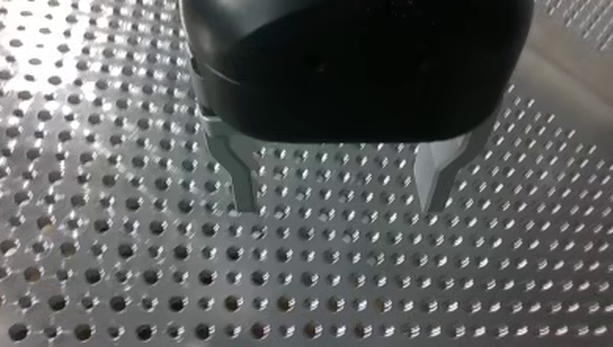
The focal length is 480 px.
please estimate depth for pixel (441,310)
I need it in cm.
27.7 centimetres
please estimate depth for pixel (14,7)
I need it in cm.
32.5 centimetres
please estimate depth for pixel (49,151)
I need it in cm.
27.3 centimetres
